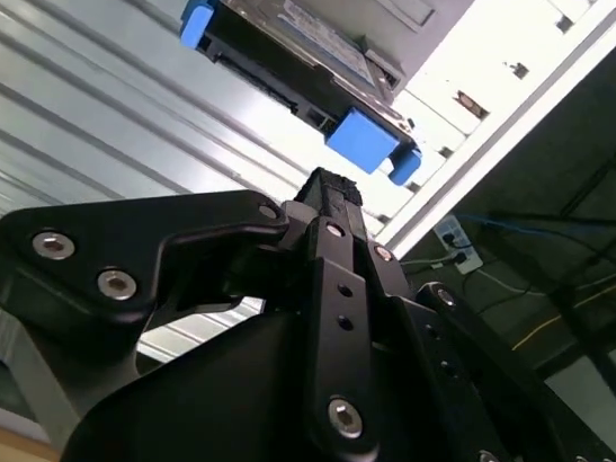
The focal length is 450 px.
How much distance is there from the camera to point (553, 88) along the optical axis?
1.101 ft

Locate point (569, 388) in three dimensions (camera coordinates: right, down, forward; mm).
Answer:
(926, 557, 1593)

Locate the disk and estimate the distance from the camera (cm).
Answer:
(291,61), 18.0 cm

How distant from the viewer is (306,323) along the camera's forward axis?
0.085 meters

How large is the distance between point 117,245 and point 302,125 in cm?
29.1

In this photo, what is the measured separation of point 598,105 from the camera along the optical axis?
115.1cm

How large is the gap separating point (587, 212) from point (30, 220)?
1.520 m

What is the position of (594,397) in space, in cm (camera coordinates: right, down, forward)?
(96.8, 56.2, 152.1)

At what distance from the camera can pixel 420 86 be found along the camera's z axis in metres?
0.337

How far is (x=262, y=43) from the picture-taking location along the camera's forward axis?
0.175 metres

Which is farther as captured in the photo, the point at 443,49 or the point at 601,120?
the point at 601,120

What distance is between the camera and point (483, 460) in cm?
7.0

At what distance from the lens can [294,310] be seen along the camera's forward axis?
10.1cm

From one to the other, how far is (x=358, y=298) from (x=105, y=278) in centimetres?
5.1

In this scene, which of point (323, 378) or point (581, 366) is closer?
point (323, 378)

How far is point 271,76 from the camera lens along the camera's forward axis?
18.3 cm

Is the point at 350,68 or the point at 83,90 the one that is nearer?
the point at 350,68

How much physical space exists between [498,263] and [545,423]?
1447 millimetres
